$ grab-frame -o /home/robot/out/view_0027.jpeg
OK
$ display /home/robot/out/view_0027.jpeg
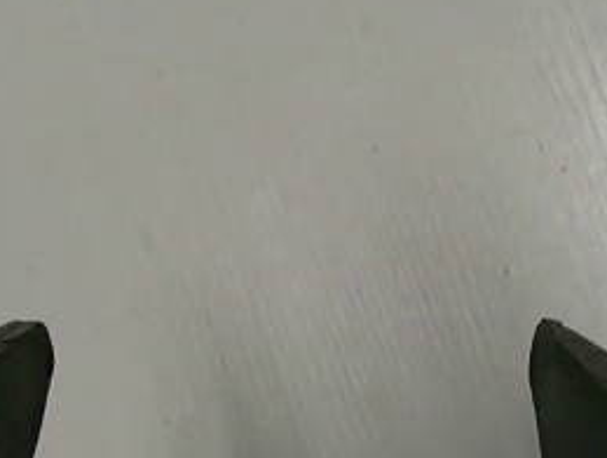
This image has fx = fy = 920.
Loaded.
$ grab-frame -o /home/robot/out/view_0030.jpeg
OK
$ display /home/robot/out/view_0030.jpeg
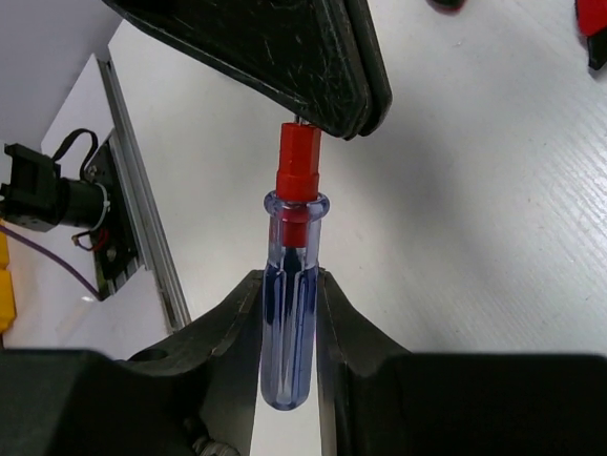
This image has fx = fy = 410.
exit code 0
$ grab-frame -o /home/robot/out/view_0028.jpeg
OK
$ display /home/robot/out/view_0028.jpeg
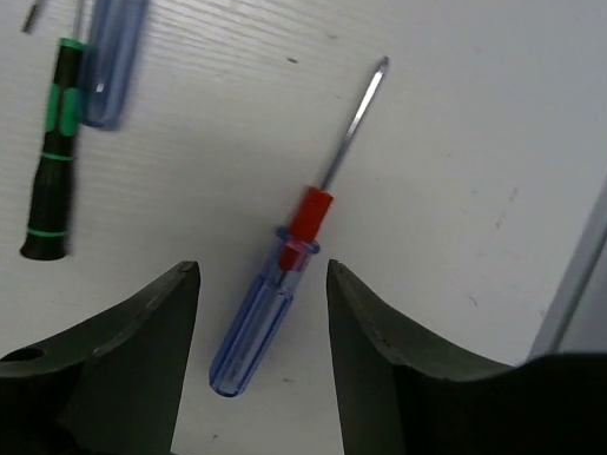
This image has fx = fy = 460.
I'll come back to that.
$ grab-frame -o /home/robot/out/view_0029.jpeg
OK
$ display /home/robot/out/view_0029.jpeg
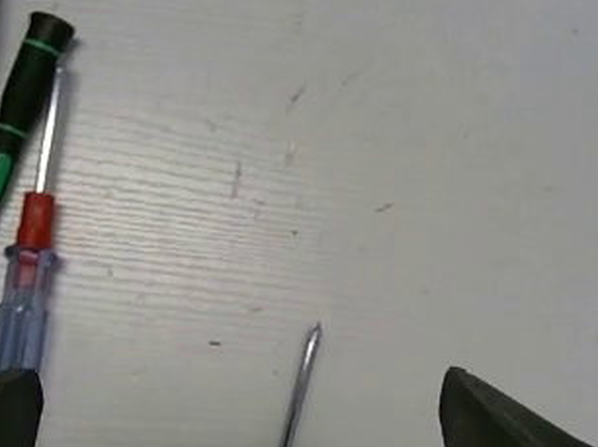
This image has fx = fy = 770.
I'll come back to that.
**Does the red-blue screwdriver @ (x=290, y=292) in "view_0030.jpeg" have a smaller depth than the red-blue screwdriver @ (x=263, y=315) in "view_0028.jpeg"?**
yep

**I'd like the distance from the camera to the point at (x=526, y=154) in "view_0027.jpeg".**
about 26.9 centimetres

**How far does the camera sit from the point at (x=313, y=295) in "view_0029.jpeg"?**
about 32.1 centimetres

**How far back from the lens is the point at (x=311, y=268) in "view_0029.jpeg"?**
about 32.3 centimetres

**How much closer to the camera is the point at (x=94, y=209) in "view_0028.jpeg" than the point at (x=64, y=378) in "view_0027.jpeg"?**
9.9 centimetres

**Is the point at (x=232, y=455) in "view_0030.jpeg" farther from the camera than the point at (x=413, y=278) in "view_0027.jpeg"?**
nope

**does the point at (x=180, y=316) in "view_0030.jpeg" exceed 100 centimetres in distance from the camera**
nope

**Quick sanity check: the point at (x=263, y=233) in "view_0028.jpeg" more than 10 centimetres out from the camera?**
yep

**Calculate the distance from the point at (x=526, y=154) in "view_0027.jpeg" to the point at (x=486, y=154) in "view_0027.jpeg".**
about 1.2 centimetres

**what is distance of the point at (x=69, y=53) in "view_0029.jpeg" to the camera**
about 32.0 centimetres

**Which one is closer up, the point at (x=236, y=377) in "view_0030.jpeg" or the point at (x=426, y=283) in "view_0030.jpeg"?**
the point at (x=236, y=377) in "view_0030.jpeg"

